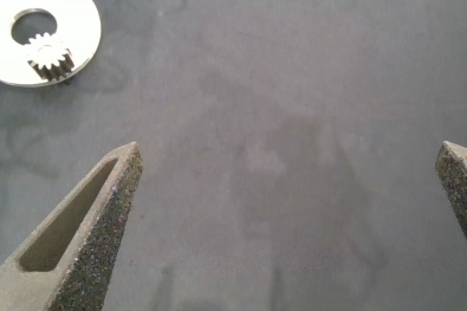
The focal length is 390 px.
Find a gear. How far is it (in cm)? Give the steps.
Position in the image: (50, 57)
Endpoints: (35, 70), (62, 43)
Size in the image = sqrt((62 - 35)^2 + (70 - 43)^2) = 38 px
Physical size: about 4.0 cm
Distance from the camera = focal length * physical size / size in the image = 390 * 4.0 / 38 = 41.1 cm
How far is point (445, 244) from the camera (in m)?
0.419
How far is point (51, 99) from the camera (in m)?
0.405
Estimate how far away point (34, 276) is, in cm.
7.6
